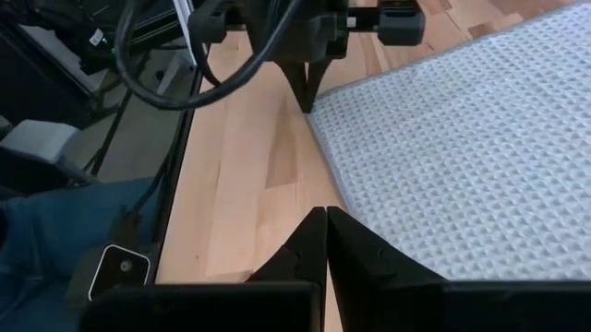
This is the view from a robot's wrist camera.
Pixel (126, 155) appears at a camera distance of 172.7 cm.
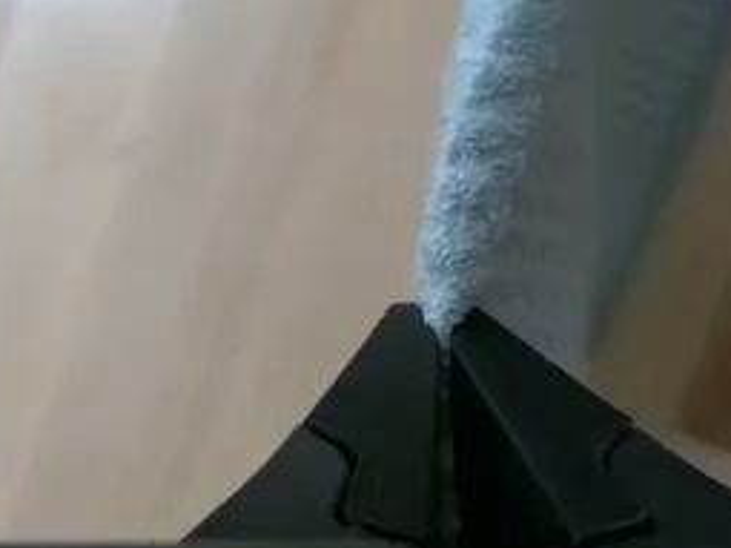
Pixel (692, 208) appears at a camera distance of 24.7 cm.
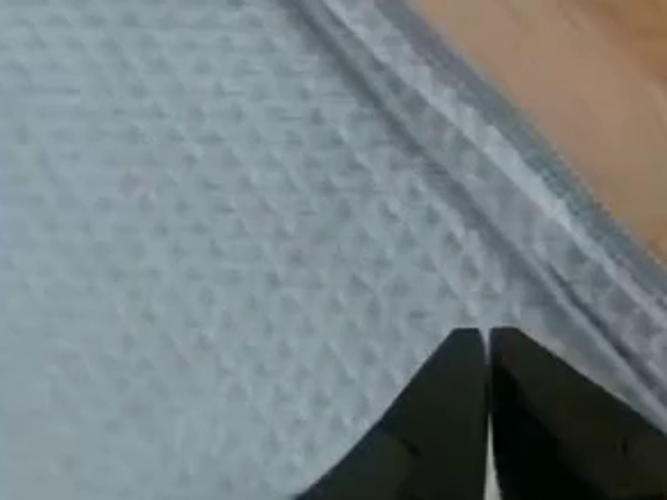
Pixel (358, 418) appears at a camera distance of 16.8 cm.
